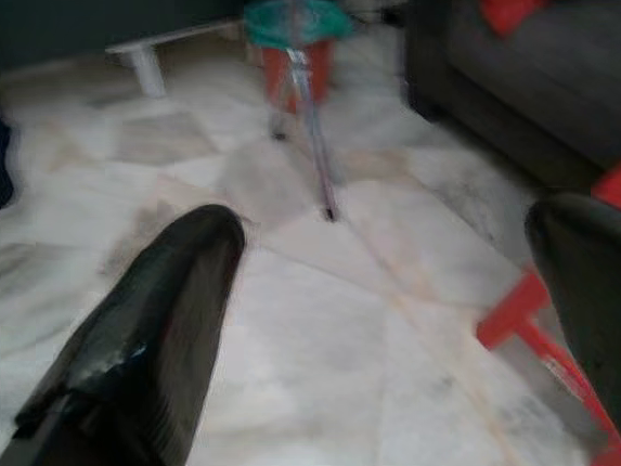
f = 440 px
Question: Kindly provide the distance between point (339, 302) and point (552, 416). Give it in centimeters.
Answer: 44.2 cm

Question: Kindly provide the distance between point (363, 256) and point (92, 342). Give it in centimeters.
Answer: 93.7 cm

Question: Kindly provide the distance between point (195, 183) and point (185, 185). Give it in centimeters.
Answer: 2.5 cm

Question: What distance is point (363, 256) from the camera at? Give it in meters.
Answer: 0.986 m

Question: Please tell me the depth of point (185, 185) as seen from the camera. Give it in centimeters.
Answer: 113.5 cm

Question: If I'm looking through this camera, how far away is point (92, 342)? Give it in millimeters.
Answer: 62 mm

